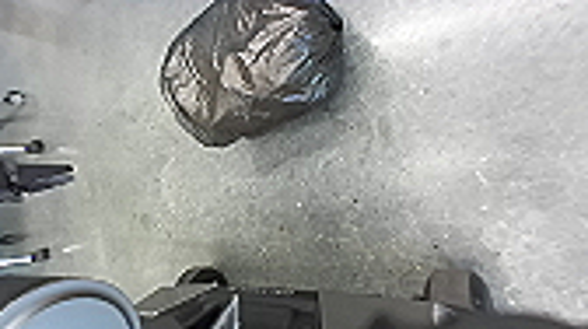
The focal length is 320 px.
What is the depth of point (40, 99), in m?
1.480
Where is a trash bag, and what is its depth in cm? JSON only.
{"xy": [253, 68], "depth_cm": 49.9}
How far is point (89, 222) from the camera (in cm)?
123.6
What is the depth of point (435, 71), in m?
0.542
